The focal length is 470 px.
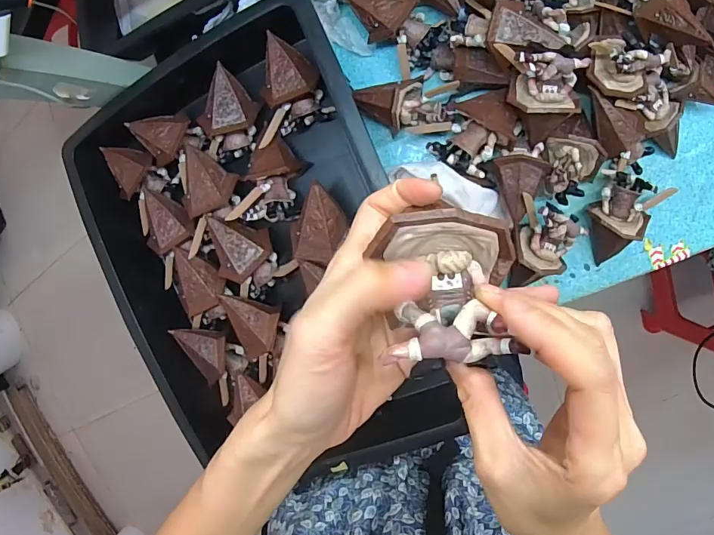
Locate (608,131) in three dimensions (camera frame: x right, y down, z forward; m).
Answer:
(0.225, -0.135, 0.374)

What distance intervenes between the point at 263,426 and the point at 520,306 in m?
0.125

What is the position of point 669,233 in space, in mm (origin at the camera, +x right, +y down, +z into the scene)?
(332, -50, 423)

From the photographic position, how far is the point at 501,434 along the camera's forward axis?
17.7 cm

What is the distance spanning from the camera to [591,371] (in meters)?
0.143

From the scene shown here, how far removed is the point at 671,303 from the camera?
0.905 metres

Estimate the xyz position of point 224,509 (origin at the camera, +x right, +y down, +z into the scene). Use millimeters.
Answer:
(-74, 127, 220)

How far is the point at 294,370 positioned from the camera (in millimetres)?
179

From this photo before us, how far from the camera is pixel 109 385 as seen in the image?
1.338 metres

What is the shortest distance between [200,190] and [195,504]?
31.2 cm

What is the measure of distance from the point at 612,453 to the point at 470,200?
0.958 ft

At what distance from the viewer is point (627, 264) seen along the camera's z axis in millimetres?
439

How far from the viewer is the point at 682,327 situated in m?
0.886

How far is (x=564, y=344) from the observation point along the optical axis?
5.88 inches

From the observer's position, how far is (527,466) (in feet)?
0.556

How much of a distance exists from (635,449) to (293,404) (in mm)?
141
